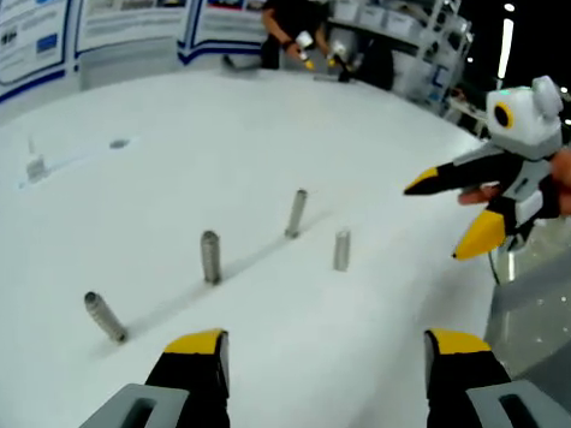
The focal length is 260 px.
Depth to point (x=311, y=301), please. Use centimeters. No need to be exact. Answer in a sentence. The range from the camera to point (x=311, y=301) is 23 centimeters.
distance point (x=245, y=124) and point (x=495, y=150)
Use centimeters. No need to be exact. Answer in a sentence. The distance of point (x=245, y=124) from point (x=495, y=150) is about 46 centimeters.
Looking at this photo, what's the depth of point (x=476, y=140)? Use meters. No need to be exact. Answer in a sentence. The camera sees point (x=476, y=140) at a depth of 1.14 meters.
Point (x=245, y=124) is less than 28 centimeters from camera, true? nope
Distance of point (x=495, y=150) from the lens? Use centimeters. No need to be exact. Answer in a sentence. In this image, the depth of point (x=495, y=150) is roughly 20 centimeters.
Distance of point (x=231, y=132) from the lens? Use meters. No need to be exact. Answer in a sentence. From where the picture was taken, point (x=231, y=132) is about 0.47 meters away.
